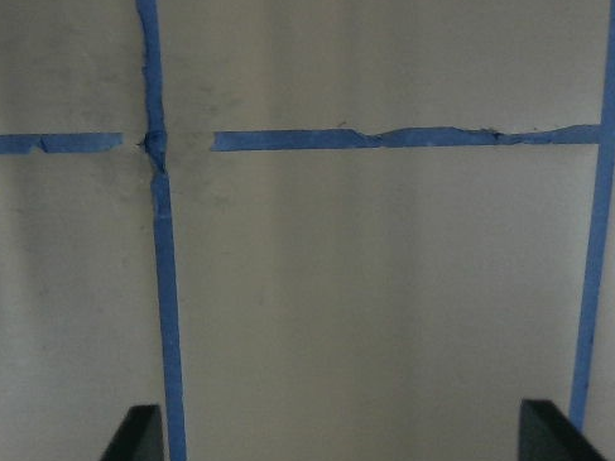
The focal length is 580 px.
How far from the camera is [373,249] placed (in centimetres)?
32.1

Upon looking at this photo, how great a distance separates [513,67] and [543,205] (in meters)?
0.077

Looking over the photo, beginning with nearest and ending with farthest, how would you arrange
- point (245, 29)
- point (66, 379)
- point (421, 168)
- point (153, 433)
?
point (153, 433)
point (245, 29)
point (421, 168)
point (66, 379)

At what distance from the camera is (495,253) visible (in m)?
0.327

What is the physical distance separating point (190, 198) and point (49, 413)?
5.96 inches

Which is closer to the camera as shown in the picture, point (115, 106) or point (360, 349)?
point (115, 106)

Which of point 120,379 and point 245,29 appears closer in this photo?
point 245,29

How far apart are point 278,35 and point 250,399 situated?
0.668ft

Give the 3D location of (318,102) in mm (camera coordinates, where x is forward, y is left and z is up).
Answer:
(296, -6, 65)

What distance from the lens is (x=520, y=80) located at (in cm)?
30.0

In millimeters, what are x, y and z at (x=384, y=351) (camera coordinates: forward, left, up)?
(340, -44, -69)

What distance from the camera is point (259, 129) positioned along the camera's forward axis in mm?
298

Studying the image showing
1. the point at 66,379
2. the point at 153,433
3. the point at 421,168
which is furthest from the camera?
the point at 66,379

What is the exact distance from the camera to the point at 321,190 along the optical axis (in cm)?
30.9

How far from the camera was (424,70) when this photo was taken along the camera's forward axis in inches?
11.61

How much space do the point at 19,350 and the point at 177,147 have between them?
0.478 ft

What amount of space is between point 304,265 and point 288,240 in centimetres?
1.7

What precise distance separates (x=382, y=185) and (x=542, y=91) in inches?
3.78

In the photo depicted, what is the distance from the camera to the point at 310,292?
32.6 centimetres

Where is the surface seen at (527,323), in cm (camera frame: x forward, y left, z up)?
(34.1, -12.6, -5.4)

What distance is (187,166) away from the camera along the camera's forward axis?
30.1 cm

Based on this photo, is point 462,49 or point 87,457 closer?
point 462,49

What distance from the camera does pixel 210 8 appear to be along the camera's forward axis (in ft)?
0.916
